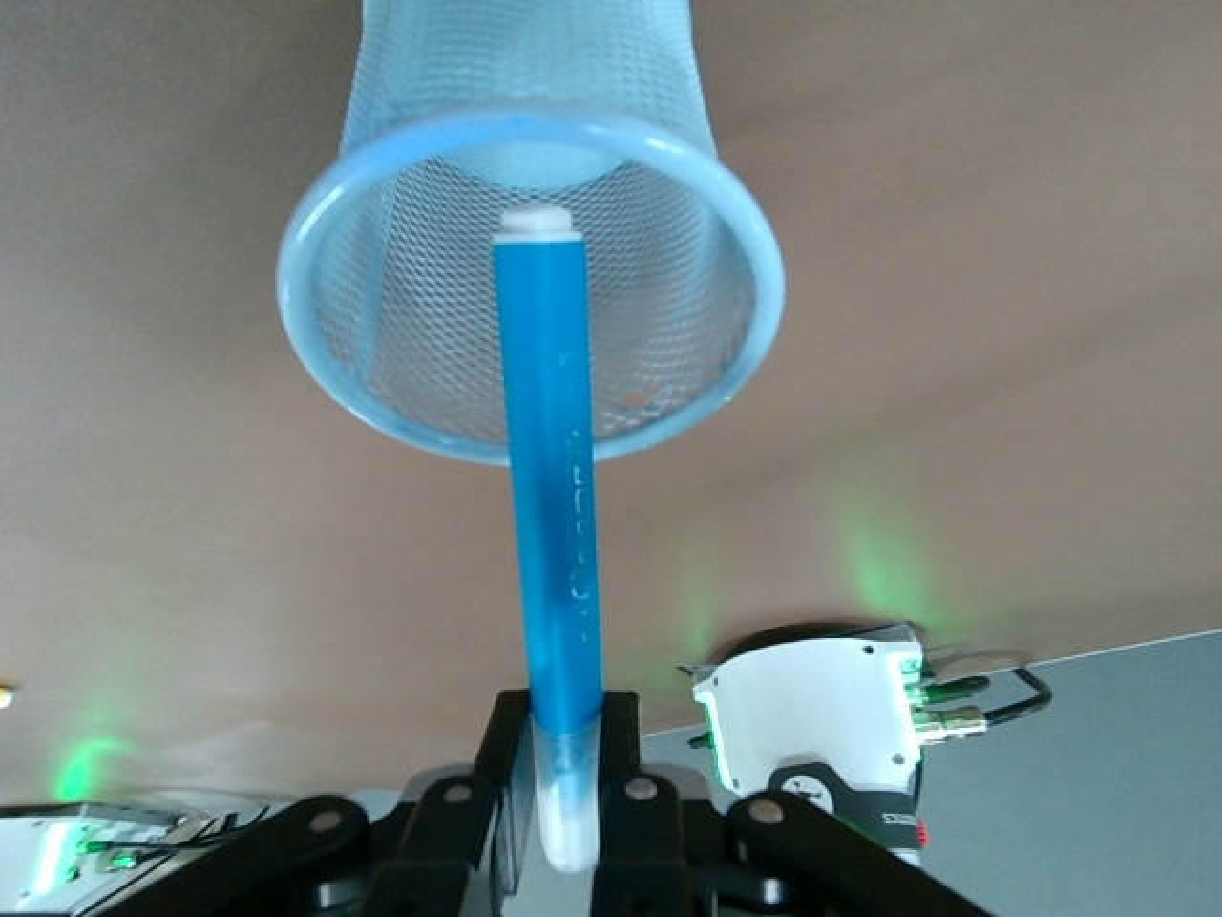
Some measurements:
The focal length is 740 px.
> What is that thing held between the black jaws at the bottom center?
It is a blue marker with a white tip at each end.
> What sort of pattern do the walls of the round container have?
Its walls are a fine mesh with many tiny holes.
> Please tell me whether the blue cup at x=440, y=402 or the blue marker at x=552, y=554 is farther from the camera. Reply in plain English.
The farther one is the blue cup.
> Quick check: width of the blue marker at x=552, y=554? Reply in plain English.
Roughly 1.5 centimeters.
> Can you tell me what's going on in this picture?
A black gripper holds a blue marker near the opening of a light blue mesh cup, with white equipment and green lights in the background.
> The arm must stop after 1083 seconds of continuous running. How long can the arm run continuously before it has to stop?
It can run for 1083 seconds before it has to stop.
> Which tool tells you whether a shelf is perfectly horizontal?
A spirit level
